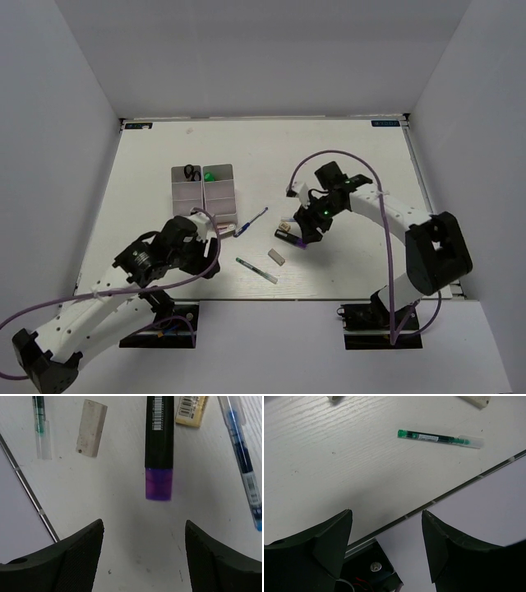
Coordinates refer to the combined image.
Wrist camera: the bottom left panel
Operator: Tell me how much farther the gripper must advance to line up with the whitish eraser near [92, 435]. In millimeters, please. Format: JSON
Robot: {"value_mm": 102}
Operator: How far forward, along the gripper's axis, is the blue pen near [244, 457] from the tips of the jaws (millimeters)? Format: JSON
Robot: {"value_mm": 58}
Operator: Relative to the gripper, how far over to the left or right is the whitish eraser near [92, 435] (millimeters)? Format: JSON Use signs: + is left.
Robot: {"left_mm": 56}
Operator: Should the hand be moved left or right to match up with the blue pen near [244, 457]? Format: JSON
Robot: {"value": "right"}
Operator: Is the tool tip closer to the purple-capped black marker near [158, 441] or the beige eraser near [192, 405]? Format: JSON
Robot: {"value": "purple-capped black marker"}
